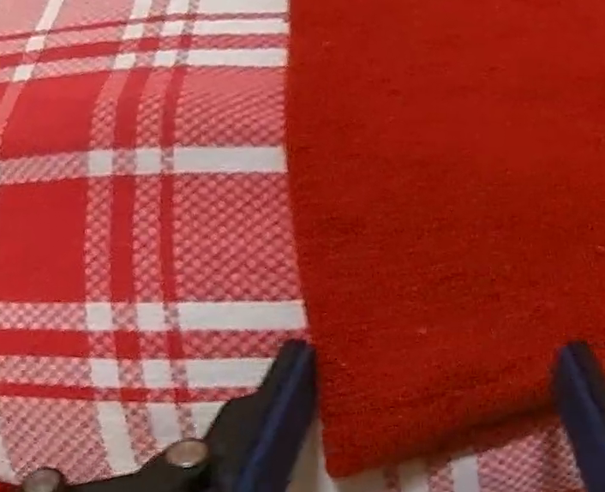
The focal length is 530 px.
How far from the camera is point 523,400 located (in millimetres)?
113

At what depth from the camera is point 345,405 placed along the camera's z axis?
0.115 m

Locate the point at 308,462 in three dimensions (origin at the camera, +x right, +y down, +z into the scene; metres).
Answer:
(-0.001, 0.050, 0.117)

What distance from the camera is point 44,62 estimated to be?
5.84 inches

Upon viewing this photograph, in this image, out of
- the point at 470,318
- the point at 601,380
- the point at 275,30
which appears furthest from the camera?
the point at 275,30

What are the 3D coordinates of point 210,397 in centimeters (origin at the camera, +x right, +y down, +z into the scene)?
(-2.3, 3.5, 12.2)

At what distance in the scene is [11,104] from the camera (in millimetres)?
142

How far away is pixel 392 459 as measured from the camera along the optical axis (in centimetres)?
11.4

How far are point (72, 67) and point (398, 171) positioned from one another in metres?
0.104

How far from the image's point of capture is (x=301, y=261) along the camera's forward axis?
127mm

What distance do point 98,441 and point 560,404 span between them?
108 millimetres

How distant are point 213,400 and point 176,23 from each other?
109 mm

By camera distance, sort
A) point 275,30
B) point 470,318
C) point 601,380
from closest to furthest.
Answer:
point 601,380 → point 470,318 → point 275,30

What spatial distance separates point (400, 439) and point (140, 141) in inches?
3.85

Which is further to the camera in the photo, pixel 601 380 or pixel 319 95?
pixel 319 95

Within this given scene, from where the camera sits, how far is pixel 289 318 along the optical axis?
4.96 inches

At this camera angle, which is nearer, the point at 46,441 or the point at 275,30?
the point at 46,441

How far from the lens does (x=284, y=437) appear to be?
9.7 centimetres

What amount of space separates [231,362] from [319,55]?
8.6 centimetres

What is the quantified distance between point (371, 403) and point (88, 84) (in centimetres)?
11.6

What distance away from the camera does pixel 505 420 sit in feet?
0.381

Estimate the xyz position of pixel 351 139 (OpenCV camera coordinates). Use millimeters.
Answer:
(12, -27, 134)
